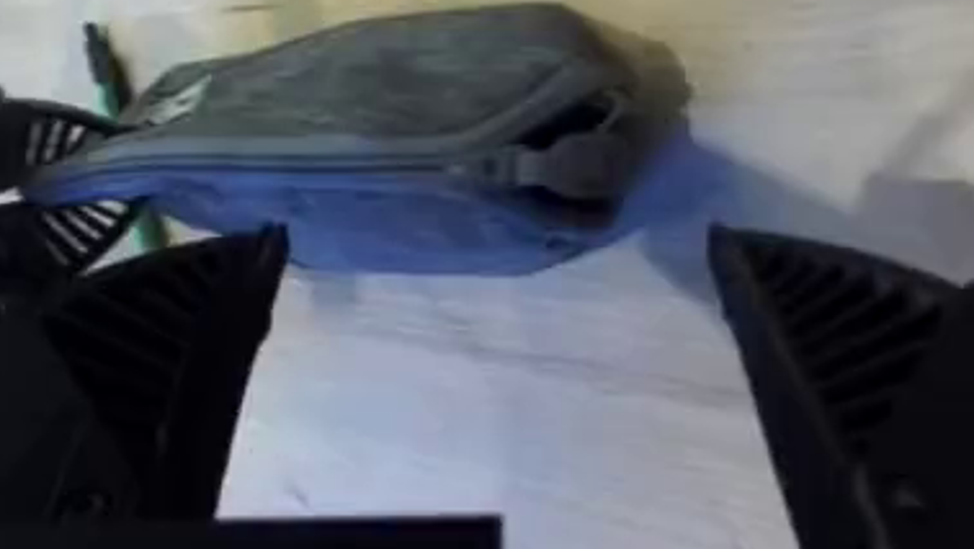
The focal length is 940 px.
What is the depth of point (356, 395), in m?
0.381
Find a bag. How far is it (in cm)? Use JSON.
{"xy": [377, 135], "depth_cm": 25.6}
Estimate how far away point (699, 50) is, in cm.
28.2
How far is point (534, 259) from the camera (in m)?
0.275
